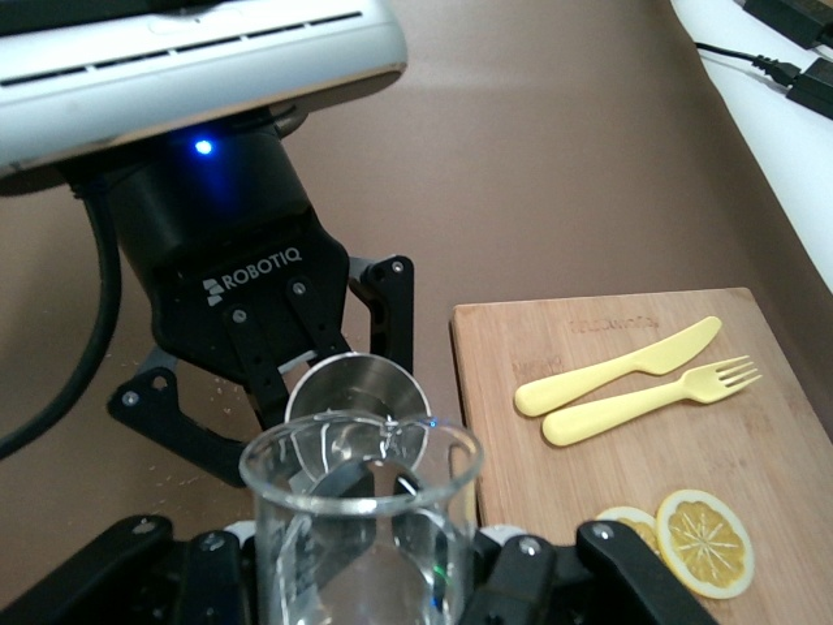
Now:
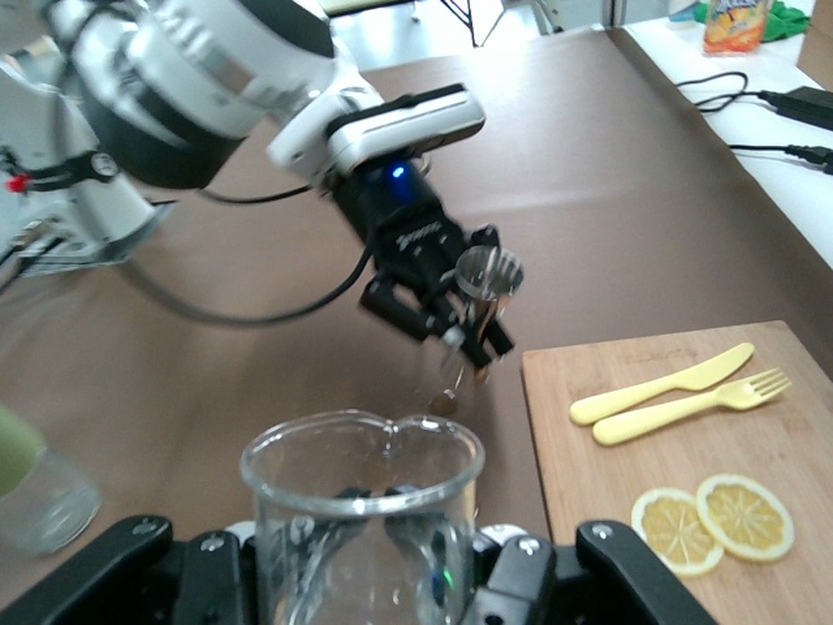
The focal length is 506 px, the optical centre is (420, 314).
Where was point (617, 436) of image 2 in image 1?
[571, 435]
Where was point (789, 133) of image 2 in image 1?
[758, 39]
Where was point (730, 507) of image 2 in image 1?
[692, 532]
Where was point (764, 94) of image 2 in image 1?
out of view
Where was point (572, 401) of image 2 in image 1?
[517, 382]
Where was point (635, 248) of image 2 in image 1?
[589, 167]
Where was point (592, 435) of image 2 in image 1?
[541, 431]
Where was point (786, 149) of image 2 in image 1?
[755, 59]
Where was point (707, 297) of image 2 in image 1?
[666, 245]
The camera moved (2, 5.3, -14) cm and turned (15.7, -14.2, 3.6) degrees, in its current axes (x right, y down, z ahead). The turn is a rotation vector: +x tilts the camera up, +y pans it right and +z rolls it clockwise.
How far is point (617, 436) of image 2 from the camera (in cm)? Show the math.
Same point in image 1: (571, 435)
Lens distortion: small
With the camera's turn undone = (571, 435) rotated by (-15.7, 14.2, -3.6) degrees = (767, 607)
Shift in y = 607 - 436 = 171 px
Pixels from centre = 607 - 314 = 293 px
Depth = (focal length * move down - pixels from centre * move ahead) / shift = (506 * 5.3 - 293 * (-14)) / 171 = (2681.8 - (-4102)) / 171 = 6783.8 / 171 = 39.7 cm
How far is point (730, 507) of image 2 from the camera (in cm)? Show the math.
Same point in image 1: (692, 532)
Lens distortion: small
With the camera's turn undone = (692, 532) rotated by (-15.7, 14.2, -3.6) degrees = (995, 772)
Shift in x = 995 - 730 = 265 px
Pixels from centre = 995 - 420 = 575 px
Depth = (focal length * move right - pixels from centre * move ahead) / shift = (506 * 2 - 575 * (-14)) / 265 = (1012 - (-8050)) / 265 = 9062 / 265 = 34.2 cm
